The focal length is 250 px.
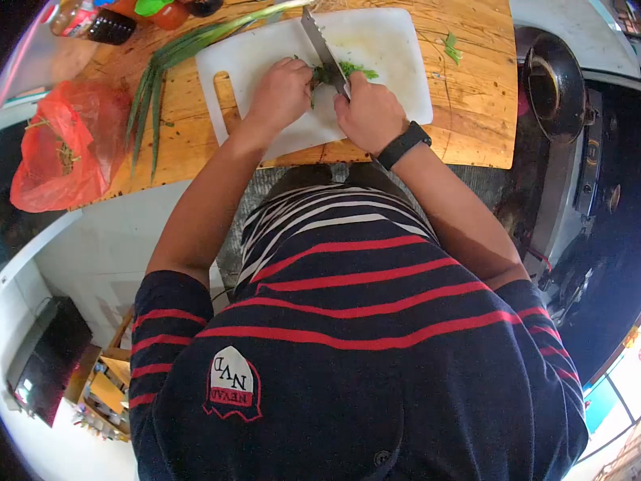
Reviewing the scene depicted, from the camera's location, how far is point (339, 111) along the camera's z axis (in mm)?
283

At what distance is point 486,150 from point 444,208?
0.335m

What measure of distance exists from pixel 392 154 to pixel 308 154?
0.201 metres

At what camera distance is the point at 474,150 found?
0.441 m

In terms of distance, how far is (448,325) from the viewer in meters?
0.159

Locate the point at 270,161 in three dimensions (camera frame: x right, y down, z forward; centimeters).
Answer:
(-9.2, -14.3, 42.7)

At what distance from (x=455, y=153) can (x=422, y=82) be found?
0.171 metres

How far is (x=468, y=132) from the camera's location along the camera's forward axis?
0.419 meters

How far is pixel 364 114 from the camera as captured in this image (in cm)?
25.7

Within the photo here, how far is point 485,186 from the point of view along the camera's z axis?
1.394 m

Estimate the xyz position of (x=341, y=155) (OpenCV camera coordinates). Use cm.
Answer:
(3.6, -15.6, 43.0)

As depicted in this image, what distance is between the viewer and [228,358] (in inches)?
5.67

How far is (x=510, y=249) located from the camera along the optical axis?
0.261 m

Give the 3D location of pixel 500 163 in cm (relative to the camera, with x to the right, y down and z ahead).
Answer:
(42.8, -19.1, 45.4)

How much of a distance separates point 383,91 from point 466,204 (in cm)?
17.3

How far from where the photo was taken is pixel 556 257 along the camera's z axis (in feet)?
3.039

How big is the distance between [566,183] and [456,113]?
114.3cm
